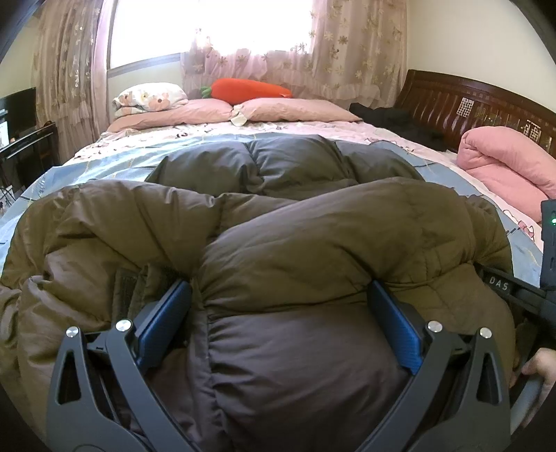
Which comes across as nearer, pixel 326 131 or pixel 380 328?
pixel 380 328

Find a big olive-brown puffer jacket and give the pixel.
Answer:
[278, 226]

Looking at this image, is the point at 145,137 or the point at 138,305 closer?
the point at 138,305

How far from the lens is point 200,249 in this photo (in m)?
0.107

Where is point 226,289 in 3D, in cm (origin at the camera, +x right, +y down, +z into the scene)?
(-2.4, 3.1, 9.2)

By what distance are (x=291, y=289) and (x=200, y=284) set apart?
1.79 inches

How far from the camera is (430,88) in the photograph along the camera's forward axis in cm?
104.2

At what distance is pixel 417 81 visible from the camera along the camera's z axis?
113.9 cm

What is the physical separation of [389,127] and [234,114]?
30.39 inches

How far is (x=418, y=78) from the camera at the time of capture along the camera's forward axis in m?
1.120

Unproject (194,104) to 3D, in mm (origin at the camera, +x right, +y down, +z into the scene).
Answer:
(-422, -592, 898)

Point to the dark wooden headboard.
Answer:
[468, 101]

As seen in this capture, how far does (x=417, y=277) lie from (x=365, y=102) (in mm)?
1602

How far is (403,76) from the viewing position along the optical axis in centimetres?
122.7

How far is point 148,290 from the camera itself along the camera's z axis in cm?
9.4

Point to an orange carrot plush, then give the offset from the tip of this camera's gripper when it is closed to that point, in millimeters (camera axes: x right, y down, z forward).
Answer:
(250, 88), offset (-158, -800, 921)

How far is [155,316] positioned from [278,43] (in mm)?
1490

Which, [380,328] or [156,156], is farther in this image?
[156,156]

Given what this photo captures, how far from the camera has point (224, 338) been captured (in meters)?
0.080

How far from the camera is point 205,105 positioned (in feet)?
2.968
